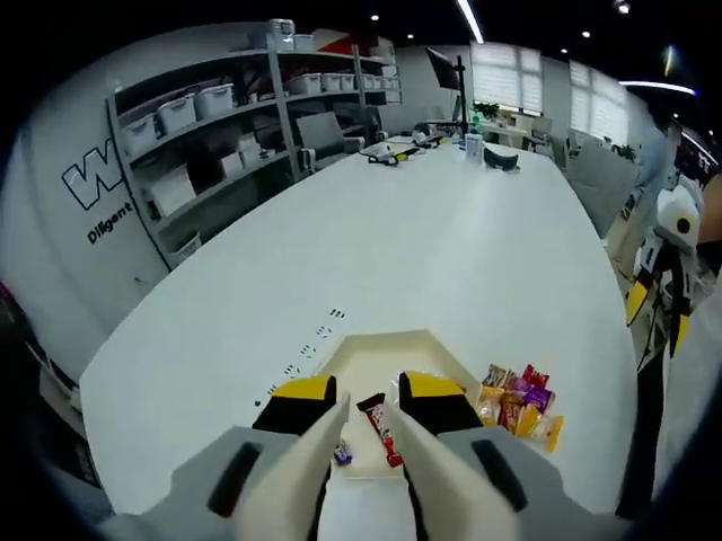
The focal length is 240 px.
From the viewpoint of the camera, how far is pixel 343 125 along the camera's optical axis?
117.73 inches

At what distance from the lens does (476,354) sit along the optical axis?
30.6 centimetres

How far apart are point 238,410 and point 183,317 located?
298 millimetres

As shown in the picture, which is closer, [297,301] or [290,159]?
[297,301]

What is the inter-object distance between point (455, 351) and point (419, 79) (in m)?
4.810

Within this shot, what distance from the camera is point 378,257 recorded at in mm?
503

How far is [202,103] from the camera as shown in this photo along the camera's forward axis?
44.38 inches

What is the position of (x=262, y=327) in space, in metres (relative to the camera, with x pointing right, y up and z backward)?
(-0.186, -0.104, -0.391)

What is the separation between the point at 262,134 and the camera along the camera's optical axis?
2.044 m

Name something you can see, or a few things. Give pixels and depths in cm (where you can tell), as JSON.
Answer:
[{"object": "red-brown bar", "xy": [380, 426]}, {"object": "cream hexagonal tray", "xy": [352, 352], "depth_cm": 32.5}, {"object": "purple snack", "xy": [342, 454], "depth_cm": 21.3}]

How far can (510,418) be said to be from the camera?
0.213 meters

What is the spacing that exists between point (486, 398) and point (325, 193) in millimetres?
793

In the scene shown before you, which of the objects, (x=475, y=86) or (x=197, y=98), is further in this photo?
(x=475, y=86)

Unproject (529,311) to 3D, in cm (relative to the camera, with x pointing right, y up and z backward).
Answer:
(28.8, -7.4, -34.2)

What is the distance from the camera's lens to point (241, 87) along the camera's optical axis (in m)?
1.672

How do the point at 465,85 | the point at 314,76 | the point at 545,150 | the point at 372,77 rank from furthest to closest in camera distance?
the point at 465,85, the point at 545,150, the point at 372,77, the point at 314,76

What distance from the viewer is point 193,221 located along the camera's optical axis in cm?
179.4

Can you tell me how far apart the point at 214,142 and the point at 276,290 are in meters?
2.145
